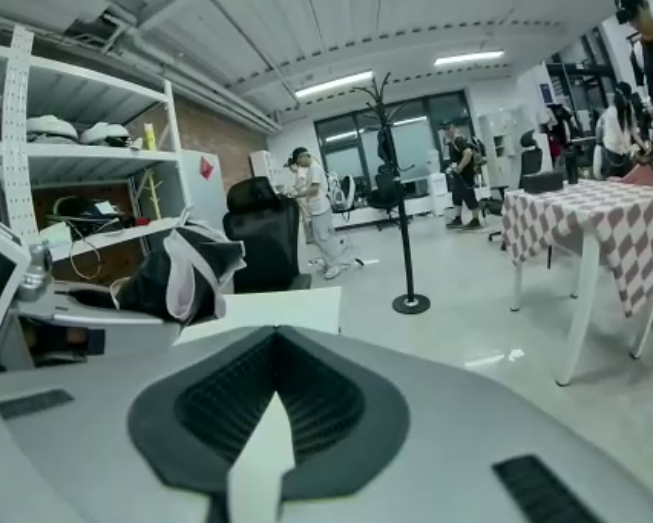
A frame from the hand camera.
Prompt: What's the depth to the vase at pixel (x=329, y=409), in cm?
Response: Not in frame

